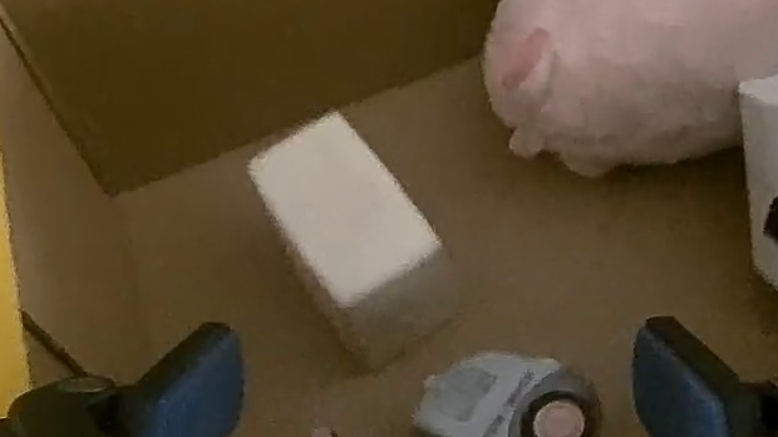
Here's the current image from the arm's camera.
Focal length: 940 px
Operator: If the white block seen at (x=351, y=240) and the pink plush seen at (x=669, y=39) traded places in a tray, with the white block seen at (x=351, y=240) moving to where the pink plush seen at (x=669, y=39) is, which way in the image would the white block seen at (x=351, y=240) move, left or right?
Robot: right
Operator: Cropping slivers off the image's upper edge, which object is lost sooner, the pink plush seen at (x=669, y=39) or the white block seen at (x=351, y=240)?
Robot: the pink plush
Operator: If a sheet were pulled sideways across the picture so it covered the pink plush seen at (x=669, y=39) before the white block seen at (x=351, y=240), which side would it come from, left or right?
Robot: right
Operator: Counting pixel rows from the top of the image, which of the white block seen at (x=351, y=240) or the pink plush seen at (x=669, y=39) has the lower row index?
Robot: the pink plush
